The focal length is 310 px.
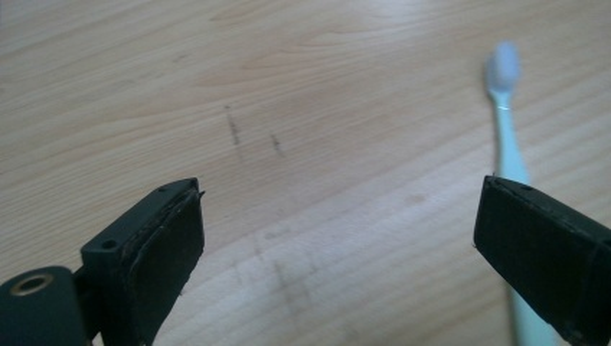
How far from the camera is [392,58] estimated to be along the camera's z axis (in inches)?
7.58

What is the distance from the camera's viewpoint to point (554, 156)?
0.155m

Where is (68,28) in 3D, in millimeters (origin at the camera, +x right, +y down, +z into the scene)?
(-184, -113, 241)

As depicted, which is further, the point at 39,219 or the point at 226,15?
the point at 226,15

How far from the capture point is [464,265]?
0.140m

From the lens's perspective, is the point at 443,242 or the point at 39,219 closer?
the point at 443,242

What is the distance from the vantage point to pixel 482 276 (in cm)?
13.7

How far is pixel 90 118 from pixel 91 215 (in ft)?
0.224

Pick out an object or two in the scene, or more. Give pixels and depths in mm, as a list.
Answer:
- toothbrush (509, 144): 160 mm

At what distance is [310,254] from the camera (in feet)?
0.492

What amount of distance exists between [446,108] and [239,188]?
0.122m

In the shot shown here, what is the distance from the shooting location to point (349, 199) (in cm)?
15.9

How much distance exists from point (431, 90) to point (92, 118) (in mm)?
212

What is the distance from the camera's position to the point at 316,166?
16.9 centimetres

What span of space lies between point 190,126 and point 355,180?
0.104 metres

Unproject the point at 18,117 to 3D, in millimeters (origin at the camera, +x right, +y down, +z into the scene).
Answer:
(-194, -38, 209)

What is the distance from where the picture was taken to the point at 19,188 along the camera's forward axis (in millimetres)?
186

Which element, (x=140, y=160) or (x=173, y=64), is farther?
(x=173, y=64)
